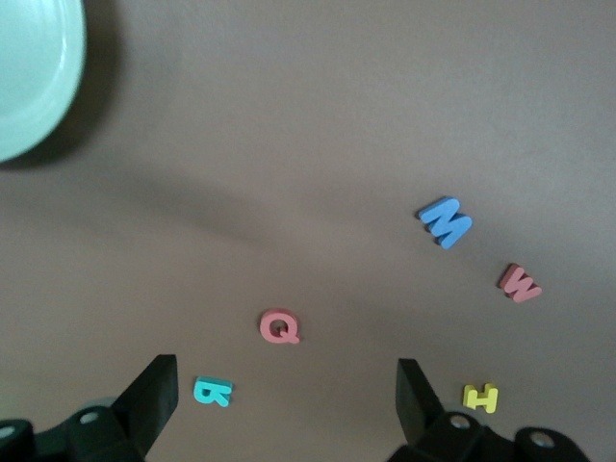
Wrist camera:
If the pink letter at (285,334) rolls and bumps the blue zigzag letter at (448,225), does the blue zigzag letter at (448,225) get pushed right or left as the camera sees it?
Right
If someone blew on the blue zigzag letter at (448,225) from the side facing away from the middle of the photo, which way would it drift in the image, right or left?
Left
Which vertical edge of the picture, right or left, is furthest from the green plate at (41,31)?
Right
